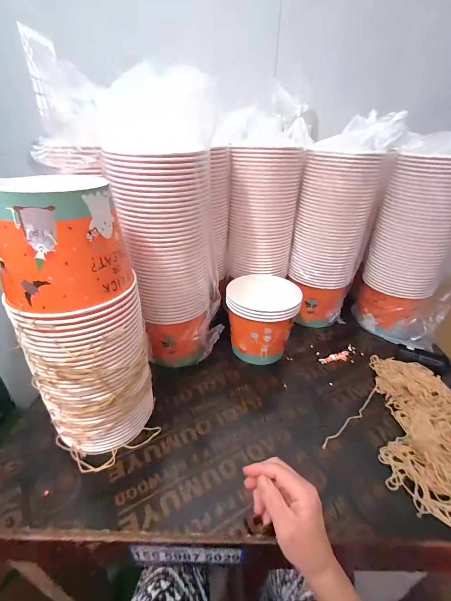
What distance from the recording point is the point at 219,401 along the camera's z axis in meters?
0.549

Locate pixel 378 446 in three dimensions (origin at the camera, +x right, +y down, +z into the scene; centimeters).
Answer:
(26.2, 24.9, 47.8)

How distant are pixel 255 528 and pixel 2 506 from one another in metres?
0.353

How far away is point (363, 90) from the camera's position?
2.430 ft

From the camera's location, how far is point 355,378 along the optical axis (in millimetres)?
624

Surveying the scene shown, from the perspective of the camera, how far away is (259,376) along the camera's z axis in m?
0.614

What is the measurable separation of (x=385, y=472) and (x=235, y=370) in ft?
1.042

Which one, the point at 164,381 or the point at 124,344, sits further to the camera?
the point at 164,381

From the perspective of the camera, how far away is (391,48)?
2.201ft

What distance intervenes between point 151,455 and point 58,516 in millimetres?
138

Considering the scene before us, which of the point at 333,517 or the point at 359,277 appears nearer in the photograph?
the point at 333,517

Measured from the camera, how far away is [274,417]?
1.714 ft

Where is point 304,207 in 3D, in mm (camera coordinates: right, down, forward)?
(185, -218, 656)

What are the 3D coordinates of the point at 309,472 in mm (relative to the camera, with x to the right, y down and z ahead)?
(132, 270, 440)

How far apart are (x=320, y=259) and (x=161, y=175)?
0.421 meters

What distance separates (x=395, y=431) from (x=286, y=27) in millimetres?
998

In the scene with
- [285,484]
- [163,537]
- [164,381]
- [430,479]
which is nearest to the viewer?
[285,484]

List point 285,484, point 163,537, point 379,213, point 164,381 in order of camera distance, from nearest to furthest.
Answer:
point 285,484
point 163,537
point 164,381
point 379,213

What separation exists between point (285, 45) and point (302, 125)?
0.229 m

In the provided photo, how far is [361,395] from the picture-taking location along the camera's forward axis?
1.904ft

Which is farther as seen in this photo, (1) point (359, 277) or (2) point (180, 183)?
(1) point (359, 277)

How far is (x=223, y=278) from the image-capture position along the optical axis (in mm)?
708

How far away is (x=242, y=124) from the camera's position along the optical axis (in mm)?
735
